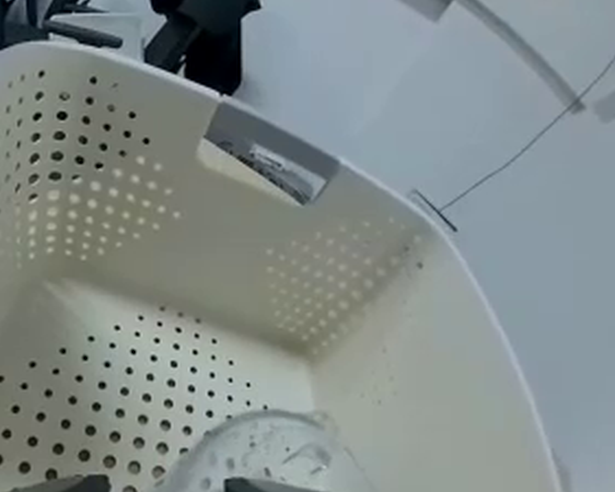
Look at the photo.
point 202,326 or point 158,149 in front: point 158,149
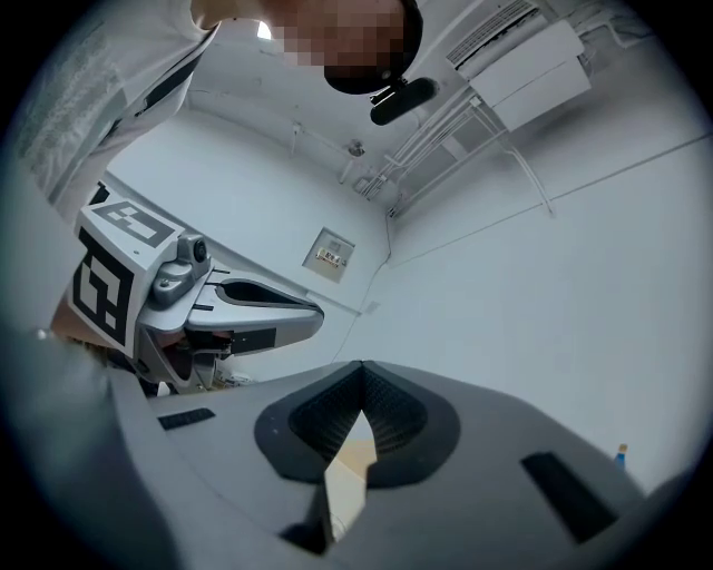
point 499,335 or point 328,302 in front: point 499,335
